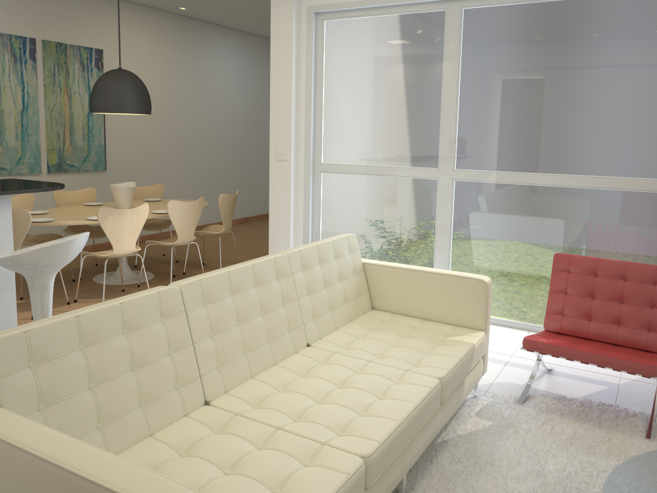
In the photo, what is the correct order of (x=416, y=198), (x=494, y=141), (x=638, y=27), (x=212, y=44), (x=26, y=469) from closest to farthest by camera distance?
(x=26, y=469) → (x=638, y=27) → (x=494, y=141) → (x=416, y=198) → (x=212, y=44)

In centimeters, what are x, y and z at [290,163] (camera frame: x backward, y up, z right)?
(-551, 78, -36)

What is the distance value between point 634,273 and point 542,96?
1.63 meters

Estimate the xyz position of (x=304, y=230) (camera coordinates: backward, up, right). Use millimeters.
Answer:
(-5661, 155, -230)

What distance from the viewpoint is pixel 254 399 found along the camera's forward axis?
2485 mm

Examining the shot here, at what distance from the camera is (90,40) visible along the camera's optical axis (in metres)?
7.01

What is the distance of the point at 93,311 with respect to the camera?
2.03 meters

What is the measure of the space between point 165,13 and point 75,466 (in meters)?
7.71

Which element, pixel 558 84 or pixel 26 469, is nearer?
pixel 26 469

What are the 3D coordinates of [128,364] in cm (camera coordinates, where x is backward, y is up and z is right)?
(-213, -42, -72)

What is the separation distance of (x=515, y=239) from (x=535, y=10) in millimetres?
1788

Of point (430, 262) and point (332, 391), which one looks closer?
point (332, 391)

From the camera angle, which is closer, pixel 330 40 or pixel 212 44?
pixel 330 40

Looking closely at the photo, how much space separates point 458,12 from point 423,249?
2.00 m

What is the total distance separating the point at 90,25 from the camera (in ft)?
22.9

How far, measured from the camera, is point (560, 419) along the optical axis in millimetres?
3294

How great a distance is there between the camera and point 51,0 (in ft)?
21.3

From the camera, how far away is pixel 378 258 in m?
5.38

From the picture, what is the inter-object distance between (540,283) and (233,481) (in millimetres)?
3458

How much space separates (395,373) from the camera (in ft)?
9.14

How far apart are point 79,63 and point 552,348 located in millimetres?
6184

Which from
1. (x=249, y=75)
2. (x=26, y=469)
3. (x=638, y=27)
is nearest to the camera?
(x=26, y=469)

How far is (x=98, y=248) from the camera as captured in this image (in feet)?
24.6
